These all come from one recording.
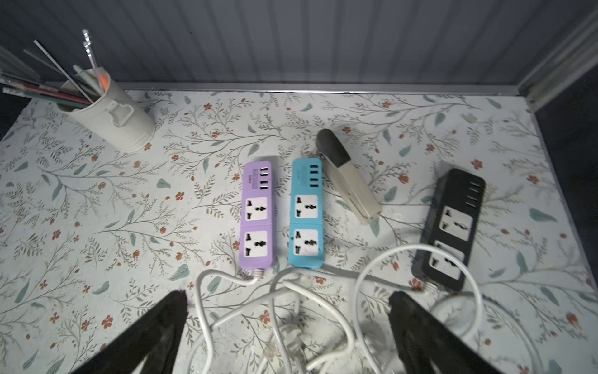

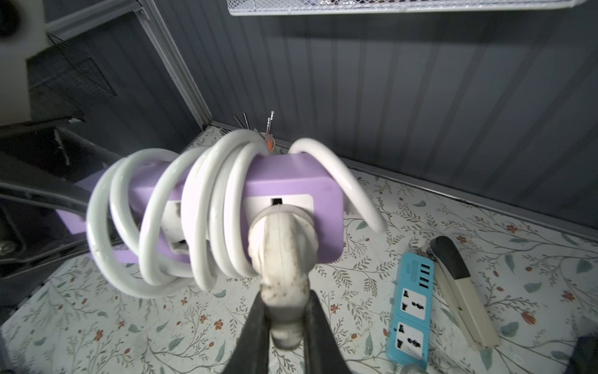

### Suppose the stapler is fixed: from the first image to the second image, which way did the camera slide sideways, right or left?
left

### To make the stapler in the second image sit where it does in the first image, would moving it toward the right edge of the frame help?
no

